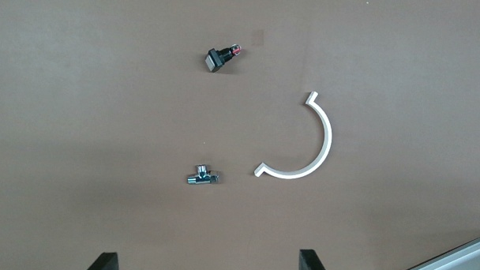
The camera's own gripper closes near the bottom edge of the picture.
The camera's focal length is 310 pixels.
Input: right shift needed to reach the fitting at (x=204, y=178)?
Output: no
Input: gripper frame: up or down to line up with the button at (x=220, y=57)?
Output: up
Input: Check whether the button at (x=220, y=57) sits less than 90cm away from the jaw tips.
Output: yes
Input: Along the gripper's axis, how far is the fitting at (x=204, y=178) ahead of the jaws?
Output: 0.429m
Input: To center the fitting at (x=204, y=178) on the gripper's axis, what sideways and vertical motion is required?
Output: 0.040m left, then 0.046m down
